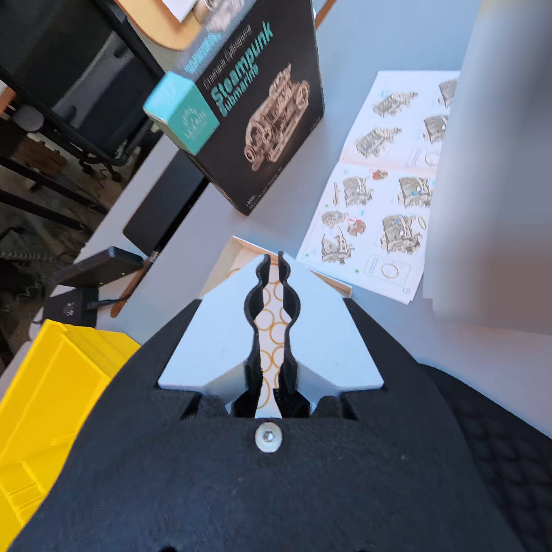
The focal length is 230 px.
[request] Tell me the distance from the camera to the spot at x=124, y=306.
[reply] The camera's distance to the spot at x=124, y=306 comes out to 38.9 cm.
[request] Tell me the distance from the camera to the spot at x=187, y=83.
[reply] The camera's distance to the spot at x=187, y=83 comes out to 19.1 cm.
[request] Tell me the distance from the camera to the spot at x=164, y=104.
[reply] The camera's distance to the spot at x=164, y=104 comes out to 19.4 cm.
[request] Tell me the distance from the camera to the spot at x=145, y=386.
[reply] The camera's distance to the spot at x=145, y=386 comes out to 6.4 cm.
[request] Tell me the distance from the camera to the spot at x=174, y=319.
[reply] The camera's distance to the spot at x=174, y=319 comes out to 8.7 cm.
